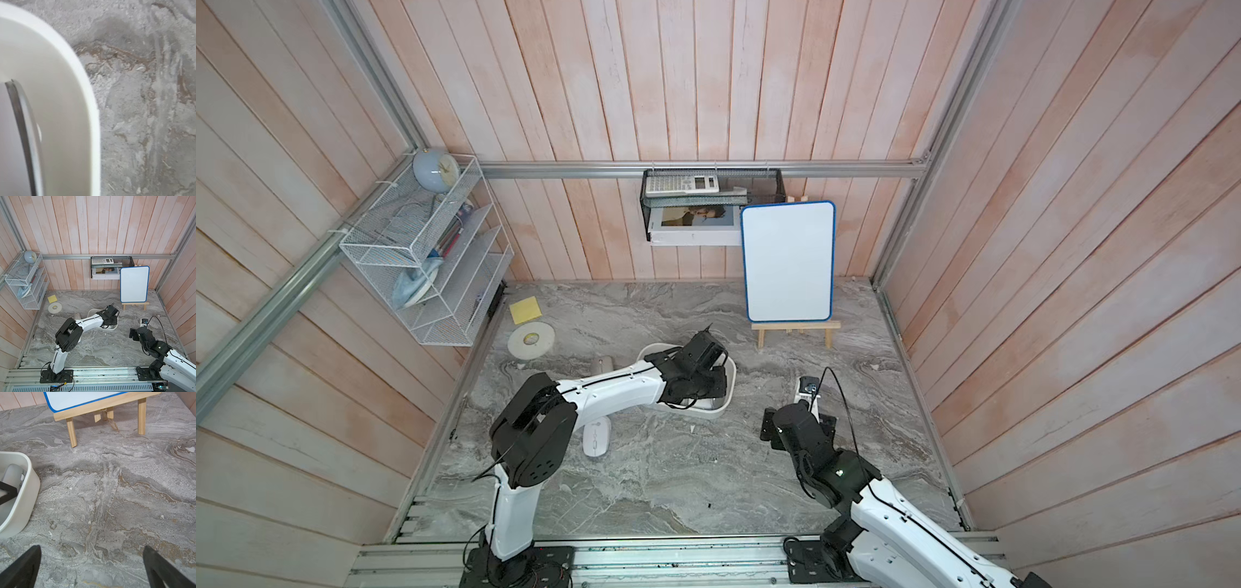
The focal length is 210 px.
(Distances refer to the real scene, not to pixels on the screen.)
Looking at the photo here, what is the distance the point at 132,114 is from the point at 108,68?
1.93 inches

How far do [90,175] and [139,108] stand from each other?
0.14 m

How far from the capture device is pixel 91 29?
0.18m

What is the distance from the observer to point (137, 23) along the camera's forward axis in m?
0.22

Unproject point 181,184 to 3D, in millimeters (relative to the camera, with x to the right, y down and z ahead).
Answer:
(81, 87, 272)

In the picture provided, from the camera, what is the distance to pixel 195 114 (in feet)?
0.95

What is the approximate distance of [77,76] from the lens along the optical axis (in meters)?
0.09

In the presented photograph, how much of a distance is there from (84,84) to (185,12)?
22.1 centimetres

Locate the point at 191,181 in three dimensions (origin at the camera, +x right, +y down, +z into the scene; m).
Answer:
(0.094, 0.086, 0.286)

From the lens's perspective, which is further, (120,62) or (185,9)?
(185,9)

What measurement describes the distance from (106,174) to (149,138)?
6.1 cm

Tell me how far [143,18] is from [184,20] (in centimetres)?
6.7

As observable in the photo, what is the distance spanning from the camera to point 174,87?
263 millimetres

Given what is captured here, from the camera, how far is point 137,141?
22.4 centimetres

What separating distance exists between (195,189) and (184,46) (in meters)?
0.15

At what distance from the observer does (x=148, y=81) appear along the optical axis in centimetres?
23.5

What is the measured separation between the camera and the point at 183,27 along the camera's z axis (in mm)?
273

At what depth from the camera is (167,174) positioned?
0.26 m

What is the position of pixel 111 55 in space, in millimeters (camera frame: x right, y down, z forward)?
(10, -35, 201)
